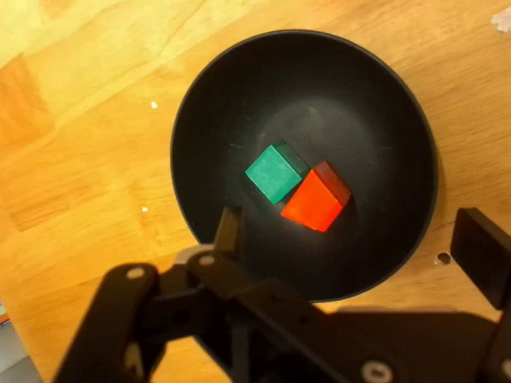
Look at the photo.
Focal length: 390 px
From the lens, the green block @ (275, 173) is about 27.2 centimetres away.
The segment joining the green block @ (275, 173) and the red block @ (317, 198) has a length of 3.6 centimetres.
To fit around the red block @ (317, 198), the fingers should spread 3.3 centimetres.
The distance from the camera to the black bowl comes out to 28.1 centimetres.
